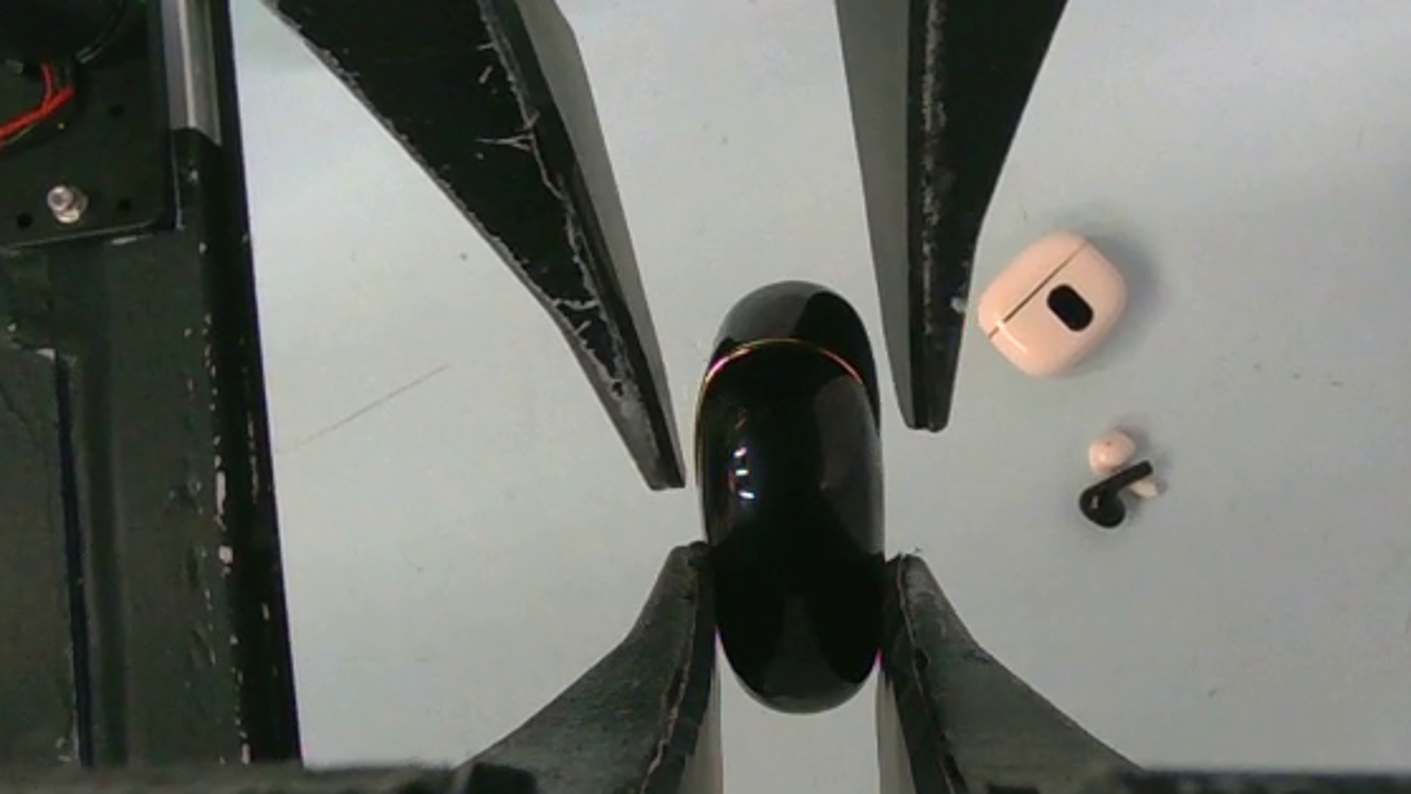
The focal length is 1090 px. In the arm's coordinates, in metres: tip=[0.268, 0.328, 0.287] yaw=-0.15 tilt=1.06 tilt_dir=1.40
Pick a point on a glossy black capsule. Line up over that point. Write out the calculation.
Glossy black capsule: pixel (797, 504)
Spot straight below the gripper: (797, 613)
Offset right in the image ≈ -0.002 m
Offset up in the image ≈ 0.007 m
Image right, in the arm's axes = (cos(yaw), sin(yaw)) = (cos(-0.15), sin(-0.15)) = (0.989, -0.149)
Image up, in the arm's axes = (-sin(yaw), cos(yaw)) = (0.149, 0.989)
Move = offset right × image right + offset up × image up = -0.002 × (0.989, -0.149) + 0.007 × (0.149, 0.989) = (-0.001, 0.007) m
Goal = tip + move = (0.268, 0.328) + (-0.001, 0.007) = (0.267, 0.335) m
Length of the move = √((-0.001)² + 0.007²) = 0.007 m
Lined up to begin with (within 0.02 m)? 0.007 < 0.02, so yes
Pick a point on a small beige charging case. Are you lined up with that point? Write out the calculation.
Small beige charging case: pixel (1053, 302)
Spot straight below the gripper: (797, 613)
Offset right in the image ≈ 0.095 m
Offset up in the image ≈ 0.114 m
Image right, in the arm's axes = (cos(yaw), sin(yaw)) = (cos(-0.15), sin(-0.15)) = (0.989, -0.149)
Image up, in the arm's axes = (-sin(yaw), cos(yaw)) = (0.149, 0.989)
Move = offset right × image right + offset up × image up = 0.095 × (0.989, -0.149) + 0.114 × (0.149, 0.989) = (0.111, 0.099) m
Goal = tip + move = (0.268, 0.328) + (0.111, 0.099) = (0.379, 0.427) m
Length of the move = √(0.111² + 0.099²) = 0.149 m
Lined up (within 0.02 m)? 0.149 ≥ 0.02, so no
